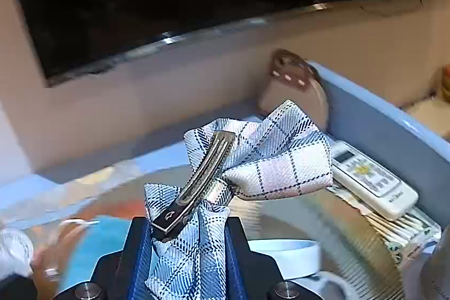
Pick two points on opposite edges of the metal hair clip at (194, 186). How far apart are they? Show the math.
True span: about 5.3 cm
Endpoints: (156, 240), (233, 133)
Span in pixels = sqrt((233 - 156)^2 + (240 - 133)^2) = 132 px
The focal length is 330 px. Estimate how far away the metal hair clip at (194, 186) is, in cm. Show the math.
Depth = focal length * true span / span in pixels = 330 * 5.3 / 132 = 13.2 cm
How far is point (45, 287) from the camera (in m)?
0.222
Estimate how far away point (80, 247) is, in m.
0.227
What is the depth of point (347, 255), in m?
0.276
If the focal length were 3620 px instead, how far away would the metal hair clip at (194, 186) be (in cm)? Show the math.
Depth = focal length * true span / span in pixels = 3620 * 5.3 / 132 = 145.3 cm
